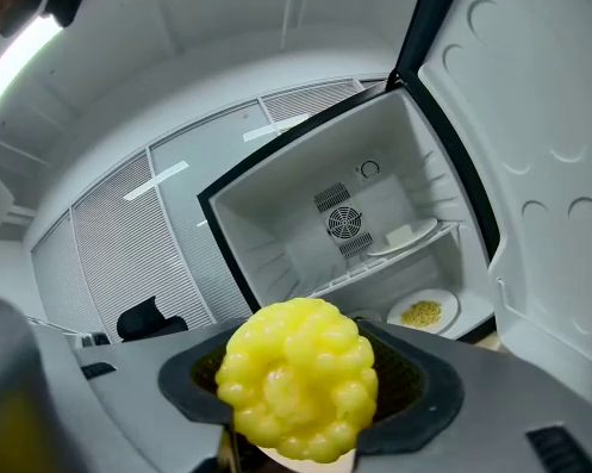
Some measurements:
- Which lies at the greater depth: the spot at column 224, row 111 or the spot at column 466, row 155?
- The spot at column 224, row 111
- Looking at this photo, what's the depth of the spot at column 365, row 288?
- 44.2 centimeters
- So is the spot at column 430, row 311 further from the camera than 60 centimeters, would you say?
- No
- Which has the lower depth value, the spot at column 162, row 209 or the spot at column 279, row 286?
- The spot at column 279, row 286
